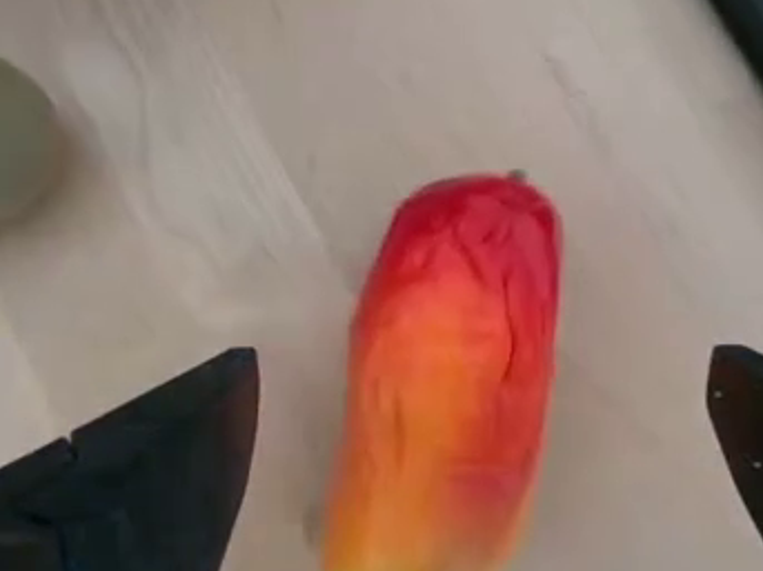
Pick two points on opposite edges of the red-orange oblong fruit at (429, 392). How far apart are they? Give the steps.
Real size ≈ 5.0 cm
Opposite edges: (348, 381), (548, 409)
Size in pixels = √((548 - 348)² + (409 - 381)²) = 202 px
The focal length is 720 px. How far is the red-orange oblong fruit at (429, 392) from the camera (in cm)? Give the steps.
Depth = focal length · real size / size in pixels = 720 · 5.0 / 202 = 17.8 cm
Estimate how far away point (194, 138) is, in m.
0.225
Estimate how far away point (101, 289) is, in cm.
21.4
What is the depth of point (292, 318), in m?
0.219
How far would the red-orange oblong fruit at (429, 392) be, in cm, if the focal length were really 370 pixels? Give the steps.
Depth = focal length · real size / size in pixels = 370 · 5.0 / 202 = 9.2 cm
